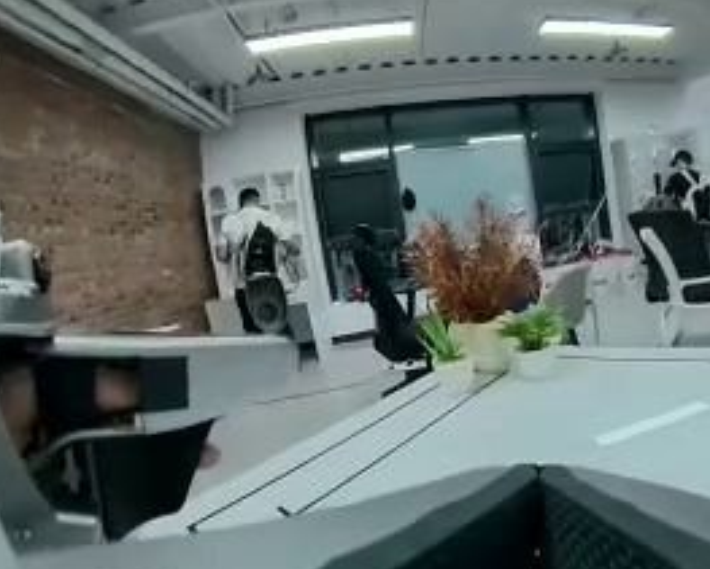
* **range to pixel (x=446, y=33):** 132 inches
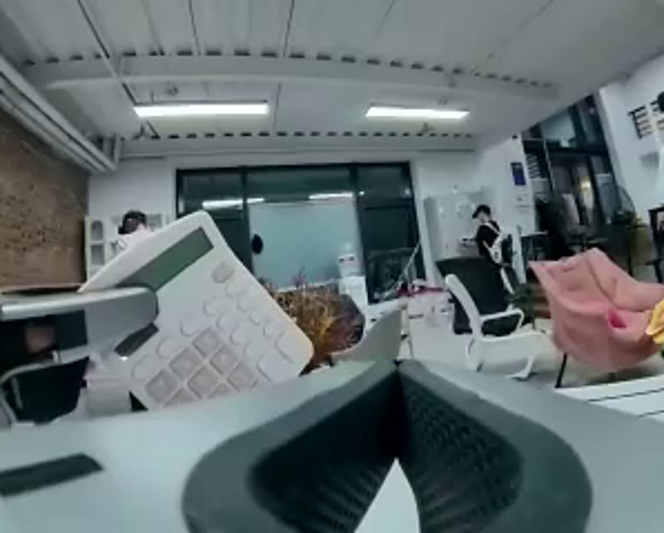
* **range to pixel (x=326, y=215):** 180 inches
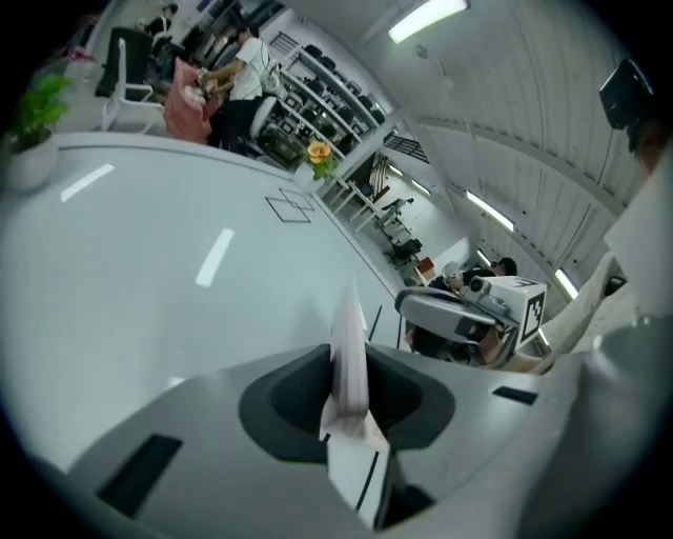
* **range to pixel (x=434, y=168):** 128 inches
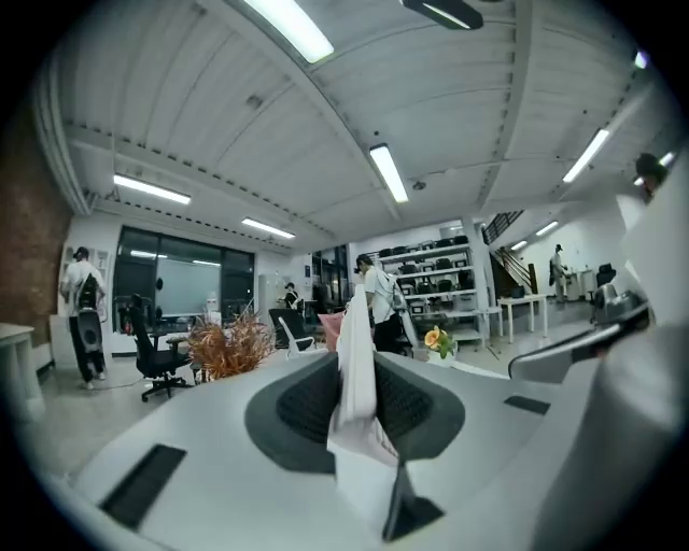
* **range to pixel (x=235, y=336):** 11 inches
